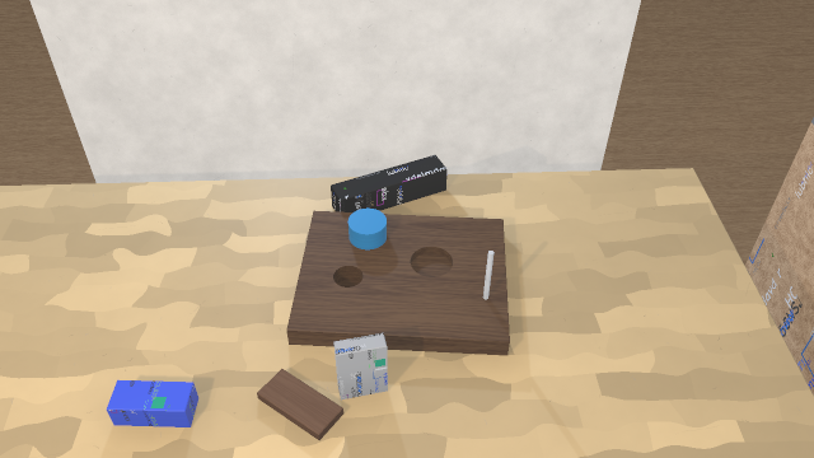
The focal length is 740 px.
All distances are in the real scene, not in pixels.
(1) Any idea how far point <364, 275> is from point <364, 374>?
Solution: 132 millimetres
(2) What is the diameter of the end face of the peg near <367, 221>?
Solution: 41 millimetres
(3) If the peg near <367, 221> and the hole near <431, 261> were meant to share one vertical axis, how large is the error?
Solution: 78 millimetres
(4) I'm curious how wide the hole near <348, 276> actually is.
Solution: 31 millimetres
